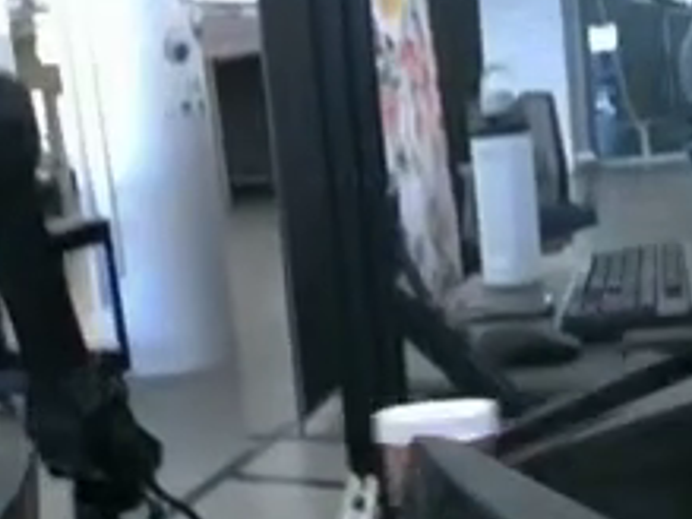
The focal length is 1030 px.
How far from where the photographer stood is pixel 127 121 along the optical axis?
419.5cm

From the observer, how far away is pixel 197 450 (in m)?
3.600

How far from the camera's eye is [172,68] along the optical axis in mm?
4183

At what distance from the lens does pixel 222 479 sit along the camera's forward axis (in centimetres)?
329.4

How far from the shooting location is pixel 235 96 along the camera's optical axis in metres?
4.560

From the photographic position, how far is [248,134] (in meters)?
4.610

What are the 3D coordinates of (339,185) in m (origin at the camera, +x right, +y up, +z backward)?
(-0.007, 0.045, -0.648)

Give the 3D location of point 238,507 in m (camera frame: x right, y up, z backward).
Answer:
(-0.326, -0.744, -3.047)

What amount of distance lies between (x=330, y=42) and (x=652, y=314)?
23.11 inches

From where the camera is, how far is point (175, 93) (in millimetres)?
4199

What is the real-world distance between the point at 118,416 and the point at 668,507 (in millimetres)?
616

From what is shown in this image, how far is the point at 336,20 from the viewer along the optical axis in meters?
0.635

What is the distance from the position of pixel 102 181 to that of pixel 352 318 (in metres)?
3.788

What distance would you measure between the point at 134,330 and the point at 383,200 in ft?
12.647

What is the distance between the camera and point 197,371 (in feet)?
14.727

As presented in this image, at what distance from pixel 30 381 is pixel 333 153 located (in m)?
0.316

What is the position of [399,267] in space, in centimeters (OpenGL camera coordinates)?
(3.0, -0.5, -65.4)
